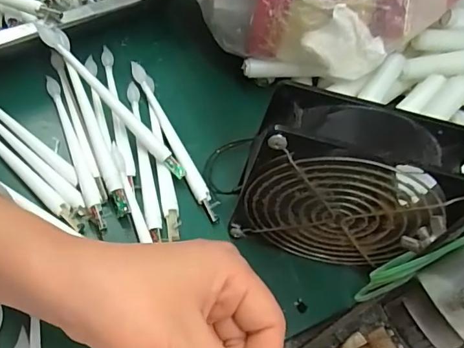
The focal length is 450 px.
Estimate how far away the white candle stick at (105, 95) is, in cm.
34.1
